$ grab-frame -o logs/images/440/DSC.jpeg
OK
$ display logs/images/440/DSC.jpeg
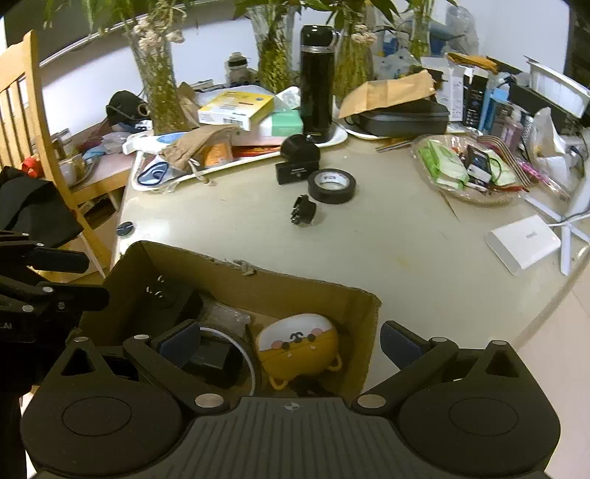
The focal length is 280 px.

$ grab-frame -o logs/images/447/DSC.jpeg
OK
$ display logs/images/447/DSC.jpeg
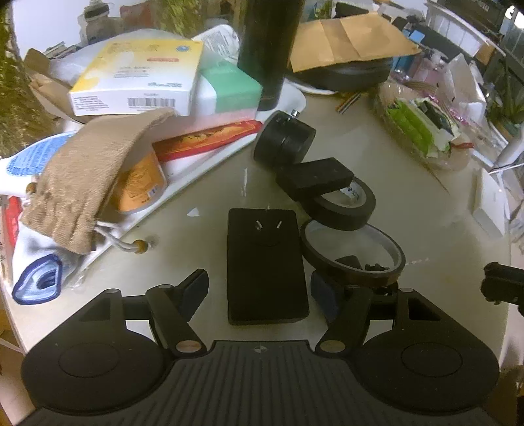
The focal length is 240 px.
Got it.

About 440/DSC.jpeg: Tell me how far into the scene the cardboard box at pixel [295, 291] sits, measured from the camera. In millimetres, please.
Around 225mm
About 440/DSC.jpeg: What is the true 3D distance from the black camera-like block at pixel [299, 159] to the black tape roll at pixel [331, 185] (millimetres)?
Around 66mm
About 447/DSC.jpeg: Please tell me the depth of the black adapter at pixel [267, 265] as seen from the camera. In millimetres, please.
Around 164mm
